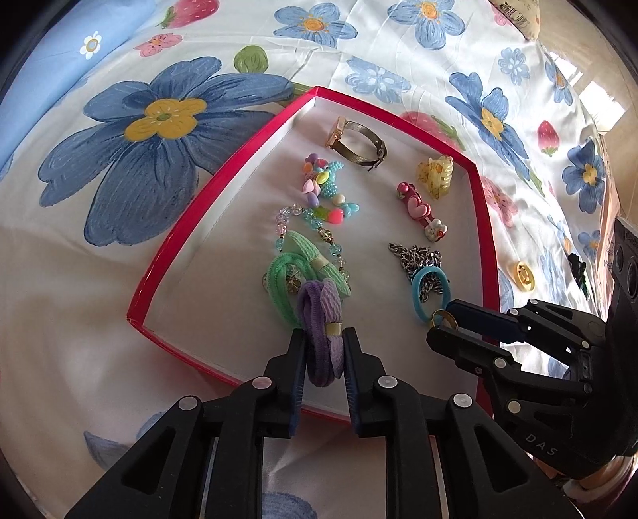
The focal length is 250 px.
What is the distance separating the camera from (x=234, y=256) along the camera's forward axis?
14.1 cm

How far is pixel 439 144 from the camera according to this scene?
9.29 inches

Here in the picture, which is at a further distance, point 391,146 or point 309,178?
point 391,146

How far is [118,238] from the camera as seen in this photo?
0.118m

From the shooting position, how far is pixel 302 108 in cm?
21.0

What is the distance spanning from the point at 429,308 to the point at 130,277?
0.194 metres

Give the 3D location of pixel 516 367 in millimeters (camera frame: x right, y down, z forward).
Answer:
(103, 50, 93)

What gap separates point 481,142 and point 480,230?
0.844 feet

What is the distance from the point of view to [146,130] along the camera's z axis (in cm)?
15.2

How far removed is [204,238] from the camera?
0.460 feet

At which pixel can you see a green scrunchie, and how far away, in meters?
(295, 267), 0.130 meters

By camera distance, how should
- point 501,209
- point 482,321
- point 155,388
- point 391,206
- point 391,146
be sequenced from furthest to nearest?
point 501,209
point 391,146
point 391,206
point 482,321
point 155,388

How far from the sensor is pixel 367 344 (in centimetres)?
14.0

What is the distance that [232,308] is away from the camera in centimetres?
12.9

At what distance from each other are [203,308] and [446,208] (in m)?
0.224

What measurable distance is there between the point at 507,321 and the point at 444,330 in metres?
0.047

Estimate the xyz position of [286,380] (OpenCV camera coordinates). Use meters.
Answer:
(-0.013, 0.038, 0.082)

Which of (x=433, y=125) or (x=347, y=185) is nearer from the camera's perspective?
(x=347, y=185)

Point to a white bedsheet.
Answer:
(239, 31)

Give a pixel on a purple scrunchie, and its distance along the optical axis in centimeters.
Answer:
(321, 343), 10.7 centimeters
